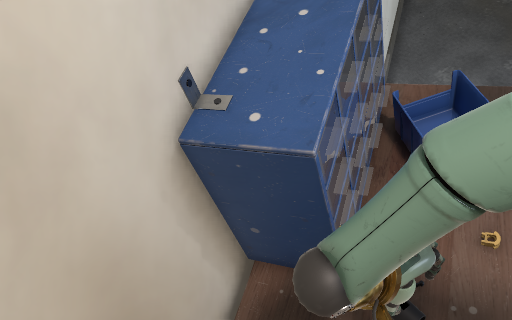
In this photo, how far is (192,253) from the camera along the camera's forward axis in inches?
21.15

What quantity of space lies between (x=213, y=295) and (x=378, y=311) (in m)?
0.283

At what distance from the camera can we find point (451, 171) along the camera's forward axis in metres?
0.238

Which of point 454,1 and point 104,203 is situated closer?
point 104,203

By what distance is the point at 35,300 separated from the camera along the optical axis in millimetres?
327

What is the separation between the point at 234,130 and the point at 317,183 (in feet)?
0.348

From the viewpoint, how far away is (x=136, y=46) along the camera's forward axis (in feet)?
1.327

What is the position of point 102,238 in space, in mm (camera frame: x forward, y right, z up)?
(388, -139, -71)

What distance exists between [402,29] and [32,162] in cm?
221.3

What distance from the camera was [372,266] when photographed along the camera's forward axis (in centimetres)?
29.6

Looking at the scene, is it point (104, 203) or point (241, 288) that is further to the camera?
point (241, 288)

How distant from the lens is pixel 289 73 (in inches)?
19.67

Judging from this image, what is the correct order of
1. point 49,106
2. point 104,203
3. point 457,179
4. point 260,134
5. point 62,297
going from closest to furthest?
point 457,179
point 49,106
point 62,297
point 104,203
point 260,134

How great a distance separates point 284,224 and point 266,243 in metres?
0.081

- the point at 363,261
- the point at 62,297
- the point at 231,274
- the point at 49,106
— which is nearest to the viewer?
the point at 363,261

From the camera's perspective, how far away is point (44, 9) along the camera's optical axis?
310mm

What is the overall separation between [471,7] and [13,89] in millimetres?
2382

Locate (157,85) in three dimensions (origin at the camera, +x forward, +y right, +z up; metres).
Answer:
(0.440, -0.101, 0.077)

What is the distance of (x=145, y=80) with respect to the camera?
421mm

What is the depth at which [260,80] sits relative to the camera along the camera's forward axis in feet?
1.658

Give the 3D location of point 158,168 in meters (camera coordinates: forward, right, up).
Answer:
(0.455, -0.104, -0.009)

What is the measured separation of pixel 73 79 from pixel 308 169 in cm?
23.5

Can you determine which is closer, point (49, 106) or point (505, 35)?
point (49, 106)
